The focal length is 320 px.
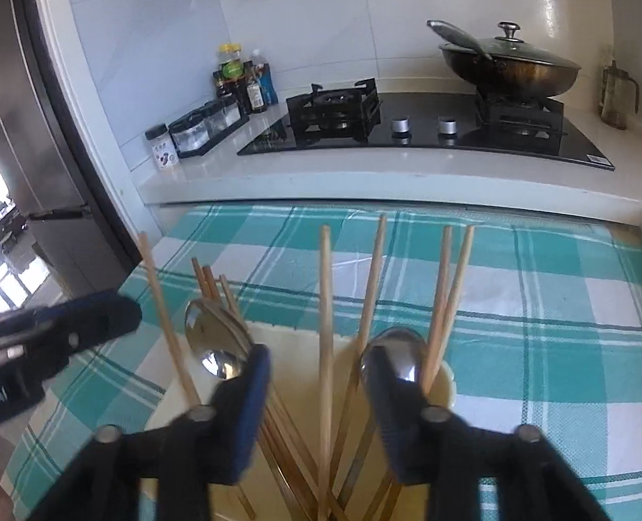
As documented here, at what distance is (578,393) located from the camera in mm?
213

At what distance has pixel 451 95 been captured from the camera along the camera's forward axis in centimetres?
75.3

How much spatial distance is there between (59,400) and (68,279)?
1.249 meters

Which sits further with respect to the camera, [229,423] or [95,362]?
[95,362]

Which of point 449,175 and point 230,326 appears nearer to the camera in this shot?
point 230,326

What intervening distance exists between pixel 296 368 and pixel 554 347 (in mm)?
267

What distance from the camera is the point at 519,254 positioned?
0.362 metres

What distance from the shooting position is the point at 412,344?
165 mm

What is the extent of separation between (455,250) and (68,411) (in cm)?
56.4

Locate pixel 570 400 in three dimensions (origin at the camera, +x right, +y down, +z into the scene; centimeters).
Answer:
(23.7, 13.0, 21.2)

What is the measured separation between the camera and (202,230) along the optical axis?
1.794 ft

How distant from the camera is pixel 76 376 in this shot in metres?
0.336

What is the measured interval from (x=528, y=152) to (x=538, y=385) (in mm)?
402

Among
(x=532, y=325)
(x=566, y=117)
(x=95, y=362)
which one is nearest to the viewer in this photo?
(x=532, y=325)

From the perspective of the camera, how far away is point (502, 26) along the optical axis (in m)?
0.459

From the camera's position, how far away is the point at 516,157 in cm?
44.2

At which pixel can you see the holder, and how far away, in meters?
(442, 385), 0.149 meters

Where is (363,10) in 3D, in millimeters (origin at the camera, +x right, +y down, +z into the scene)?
(127, -740, 726)
